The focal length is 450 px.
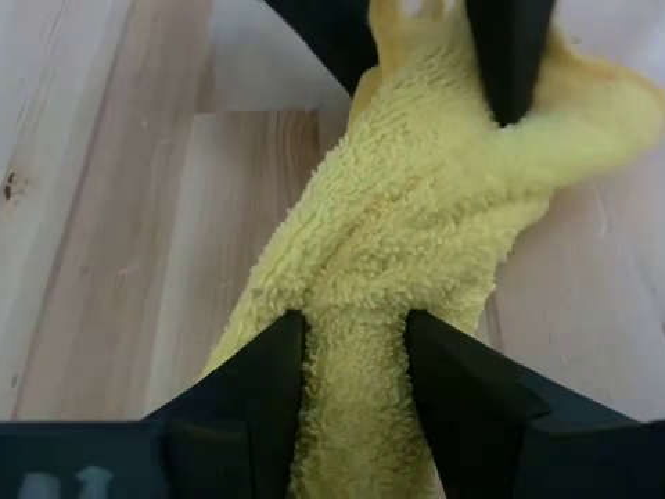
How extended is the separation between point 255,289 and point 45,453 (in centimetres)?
6.5

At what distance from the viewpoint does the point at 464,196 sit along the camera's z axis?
0.103m

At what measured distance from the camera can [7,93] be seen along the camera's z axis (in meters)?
0.128

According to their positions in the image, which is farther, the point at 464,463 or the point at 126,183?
the point at 126,183

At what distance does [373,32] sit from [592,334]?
0.089m

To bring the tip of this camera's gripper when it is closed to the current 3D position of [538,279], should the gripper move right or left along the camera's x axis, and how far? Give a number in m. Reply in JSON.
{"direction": "right", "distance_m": 0.042}

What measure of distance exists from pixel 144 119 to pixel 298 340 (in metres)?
0.078

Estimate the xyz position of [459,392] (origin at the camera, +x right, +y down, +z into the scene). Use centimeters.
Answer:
(2.1, 2.4, 7.6)

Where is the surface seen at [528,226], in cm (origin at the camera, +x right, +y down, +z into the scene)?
(4.6, -0.5, 10.7)

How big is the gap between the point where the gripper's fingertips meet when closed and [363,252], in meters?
0.022

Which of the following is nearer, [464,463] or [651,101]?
[464,463]

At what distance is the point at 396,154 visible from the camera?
0.347ft

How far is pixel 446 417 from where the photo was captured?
8.1 cm

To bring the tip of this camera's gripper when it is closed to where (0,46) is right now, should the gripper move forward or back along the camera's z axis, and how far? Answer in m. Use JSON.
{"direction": "forward", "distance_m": 0.025}

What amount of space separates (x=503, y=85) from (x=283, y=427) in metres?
0.088

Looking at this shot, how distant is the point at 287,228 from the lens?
0.337 feet

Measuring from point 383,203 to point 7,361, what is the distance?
0.305 ft

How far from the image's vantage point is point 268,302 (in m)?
0.096

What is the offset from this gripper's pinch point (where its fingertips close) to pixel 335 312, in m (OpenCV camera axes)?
(-0.004, -0.007, -0.013)

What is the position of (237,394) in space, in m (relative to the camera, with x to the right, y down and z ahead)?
(-0.014, 0.021, 0.064)

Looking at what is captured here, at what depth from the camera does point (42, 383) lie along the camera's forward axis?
9.6 centimetres

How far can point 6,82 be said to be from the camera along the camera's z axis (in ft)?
0.425

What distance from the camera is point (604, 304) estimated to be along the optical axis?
101mm

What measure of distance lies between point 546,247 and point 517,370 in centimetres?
4.3

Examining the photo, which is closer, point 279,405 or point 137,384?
point 279,405
